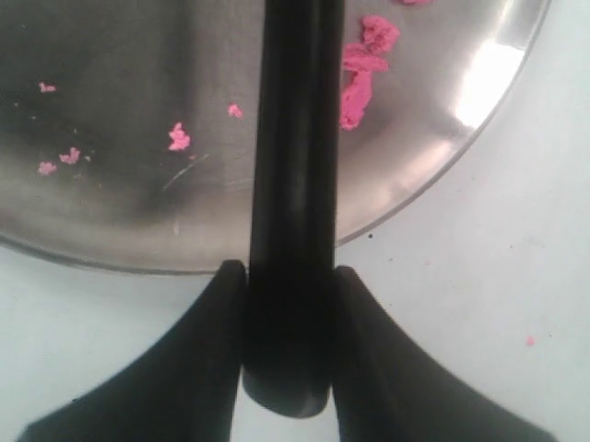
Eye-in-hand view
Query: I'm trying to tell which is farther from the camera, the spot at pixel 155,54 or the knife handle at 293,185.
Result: the spot at pixel 155,54
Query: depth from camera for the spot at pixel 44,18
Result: around 12.9 cm
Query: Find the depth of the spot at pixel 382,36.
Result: around 17.4 cm
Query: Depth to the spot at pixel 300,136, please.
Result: around 11.0 cm
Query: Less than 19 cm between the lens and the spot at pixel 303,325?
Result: yes
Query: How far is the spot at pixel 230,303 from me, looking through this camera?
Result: around 9.6 cm
